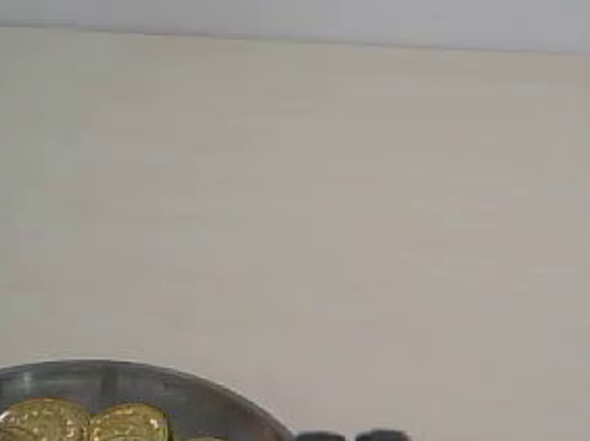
Of the spot at (x=312, y=368) and the spot at (x=99, y=19), the shallower in depth is the spot at (x=312, y=368).
In this image, the depth of the spot at (x=70, y=299) is roughly 46 centimeters.
From where the picture was taken, the spot at (x=463, y=396) is about 40 centimeters away.
Between the spot at (x=109, y=19) and the spot at (x=498, y=258), the object deeper in the scene is the spot at (x=109, y=19).
